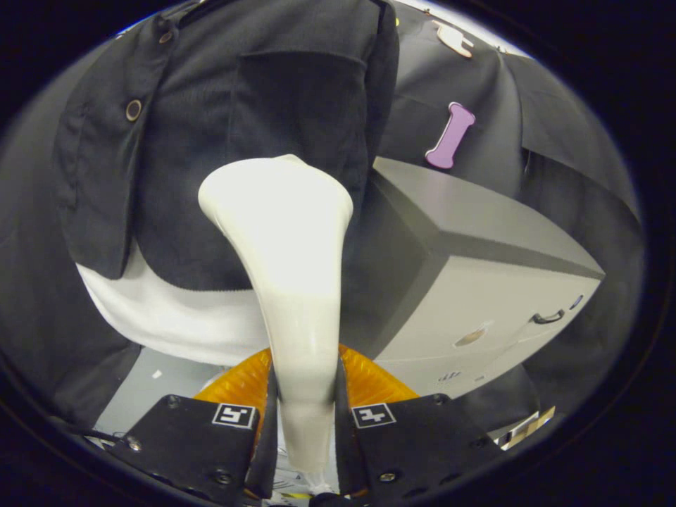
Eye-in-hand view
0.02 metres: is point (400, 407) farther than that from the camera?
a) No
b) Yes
b
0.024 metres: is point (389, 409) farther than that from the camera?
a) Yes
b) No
a
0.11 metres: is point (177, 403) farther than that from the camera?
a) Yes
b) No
b
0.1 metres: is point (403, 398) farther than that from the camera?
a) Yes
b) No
b
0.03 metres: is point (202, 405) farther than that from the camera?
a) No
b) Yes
b
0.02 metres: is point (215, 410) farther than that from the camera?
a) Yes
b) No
a
